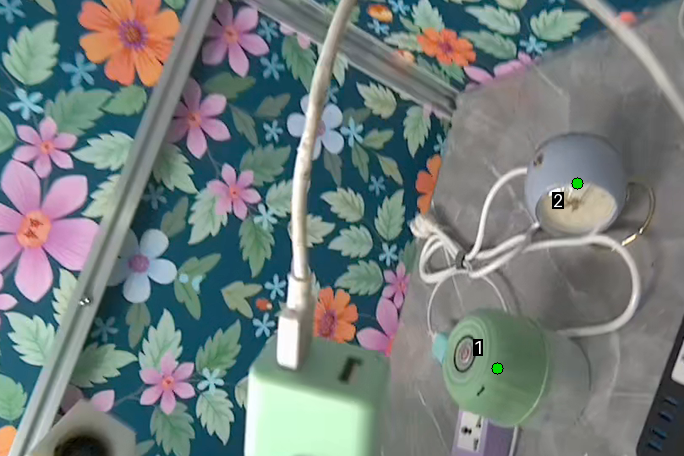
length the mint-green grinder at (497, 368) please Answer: 12.5 cm
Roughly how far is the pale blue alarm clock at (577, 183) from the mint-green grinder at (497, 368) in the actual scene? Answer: 15.5 cm
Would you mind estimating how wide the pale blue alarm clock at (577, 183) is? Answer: 8.2 cm
